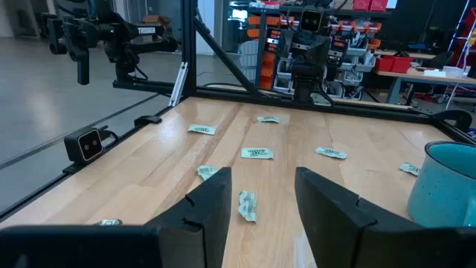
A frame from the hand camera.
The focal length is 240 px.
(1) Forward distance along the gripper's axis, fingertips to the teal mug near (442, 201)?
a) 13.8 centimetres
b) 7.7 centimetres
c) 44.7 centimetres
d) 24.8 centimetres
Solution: a)
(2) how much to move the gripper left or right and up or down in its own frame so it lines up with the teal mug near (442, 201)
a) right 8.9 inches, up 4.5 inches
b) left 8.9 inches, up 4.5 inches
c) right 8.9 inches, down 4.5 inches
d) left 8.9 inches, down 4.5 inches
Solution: c)
